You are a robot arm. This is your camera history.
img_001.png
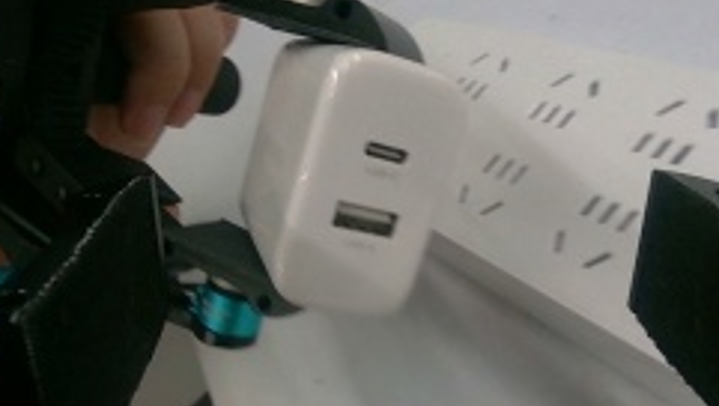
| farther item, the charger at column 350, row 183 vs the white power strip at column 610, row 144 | white power strip |
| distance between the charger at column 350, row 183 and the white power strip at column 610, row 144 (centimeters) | 12 |
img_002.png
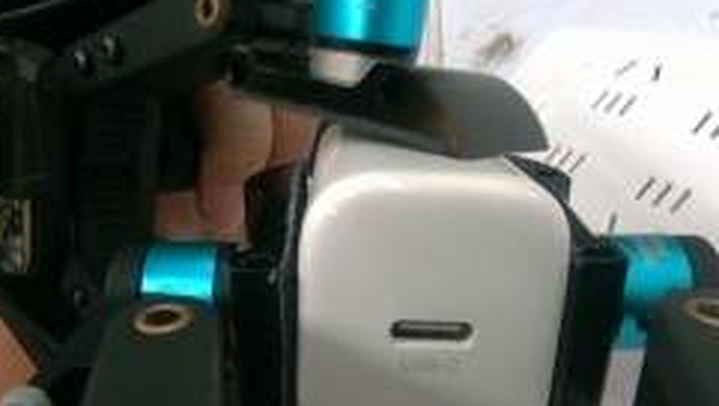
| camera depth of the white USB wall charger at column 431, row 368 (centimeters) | 8 |
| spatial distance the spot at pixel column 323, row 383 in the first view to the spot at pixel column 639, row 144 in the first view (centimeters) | 14 |
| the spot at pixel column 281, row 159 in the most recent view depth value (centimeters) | 17 |
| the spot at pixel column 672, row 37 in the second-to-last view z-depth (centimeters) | 26 |
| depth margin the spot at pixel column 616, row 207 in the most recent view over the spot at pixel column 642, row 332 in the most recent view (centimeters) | 10 |
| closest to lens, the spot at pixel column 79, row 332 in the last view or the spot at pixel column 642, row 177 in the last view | spot at pixel column 79, row 332 in the last view |
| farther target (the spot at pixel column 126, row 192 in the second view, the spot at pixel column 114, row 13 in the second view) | spot at pixel column 126, row 192 in the second view |
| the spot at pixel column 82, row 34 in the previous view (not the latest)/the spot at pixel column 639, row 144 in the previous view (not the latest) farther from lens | spot at pixel column 639, row 144 in the previous view (not the latest) |
